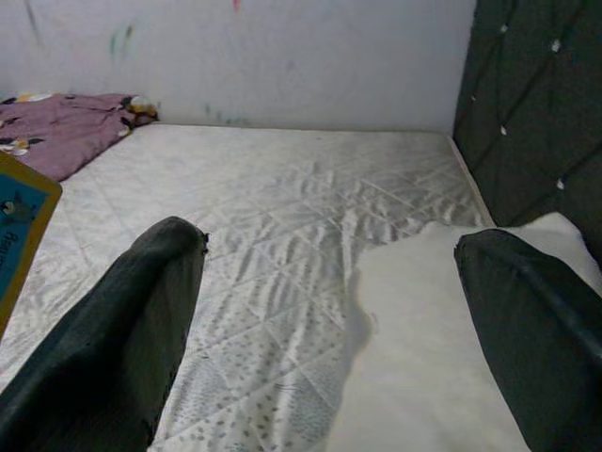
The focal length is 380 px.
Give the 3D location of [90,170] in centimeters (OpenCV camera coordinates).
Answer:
(-59.4, -14.9, 108.5)

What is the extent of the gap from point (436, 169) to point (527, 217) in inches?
14.60

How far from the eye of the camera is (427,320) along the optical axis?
1.315 feet

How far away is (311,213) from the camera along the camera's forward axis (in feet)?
2.848

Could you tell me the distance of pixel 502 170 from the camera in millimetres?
783

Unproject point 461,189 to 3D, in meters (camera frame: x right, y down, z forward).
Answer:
(0.387, -0.081, 0.922)

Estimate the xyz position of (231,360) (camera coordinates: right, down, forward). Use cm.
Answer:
(-9.9, 19.7, 55.3)

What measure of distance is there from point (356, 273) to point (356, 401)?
0.722 ft

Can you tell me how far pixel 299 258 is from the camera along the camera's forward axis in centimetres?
73.9

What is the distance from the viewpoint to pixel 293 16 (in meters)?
1.144

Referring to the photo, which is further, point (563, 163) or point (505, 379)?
point (563, 163)

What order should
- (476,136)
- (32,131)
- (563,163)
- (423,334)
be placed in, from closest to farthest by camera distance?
(423,334), (563,163), (476,136), (32,131)

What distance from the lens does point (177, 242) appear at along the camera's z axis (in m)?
0.083

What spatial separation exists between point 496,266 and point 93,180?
1.132 m

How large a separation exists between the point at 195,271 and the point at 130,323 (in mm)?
33

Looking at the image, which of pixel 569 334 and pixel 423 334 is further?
pixel 423 334

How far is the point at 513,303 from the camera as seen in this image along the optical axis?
0.078 meters

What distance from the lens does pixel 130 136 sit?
1.298 m

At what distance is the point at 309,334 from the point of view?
590mm

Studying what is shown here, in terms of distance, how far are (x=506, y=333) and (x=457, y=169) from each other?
3.290 feet

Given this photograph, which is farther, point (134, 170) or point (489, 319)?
point (134, 170)

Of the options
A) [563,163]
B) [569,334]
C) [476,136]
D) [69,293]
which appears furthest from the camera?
[476,136]

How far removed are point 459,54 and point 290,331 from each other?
0.947 metres
